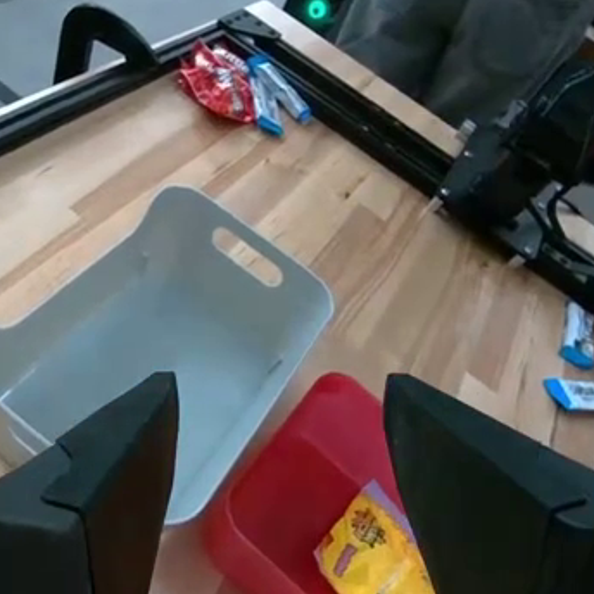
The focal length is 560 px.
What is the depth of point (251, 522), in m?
0.338
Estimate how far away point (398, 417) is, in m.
0.097
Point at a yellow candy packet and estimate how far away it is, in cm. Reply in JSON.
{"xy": [368, 556], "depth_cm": 33.6}
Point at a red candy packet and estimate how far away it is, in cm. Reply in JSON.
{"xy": [211, 78], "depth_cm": 58.1}
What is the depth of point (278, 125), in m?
0.593
